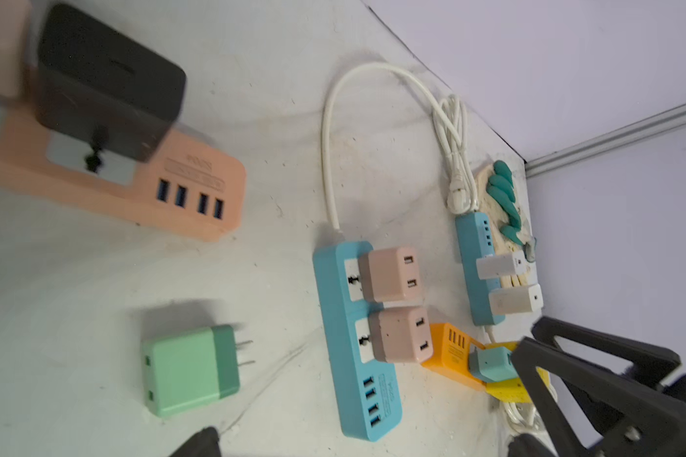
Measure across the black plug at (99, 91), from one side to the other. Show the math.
Physical span ≈ 5.4 cm
Opposite edges: (75, 139), (127, 36)
Apparent span = √((127 - 75)² + (139 - 36)²) = 115 px
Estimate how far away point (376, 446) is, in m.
0.316
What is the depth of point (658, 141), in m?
0.677
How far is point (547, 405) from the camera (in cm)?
18.8
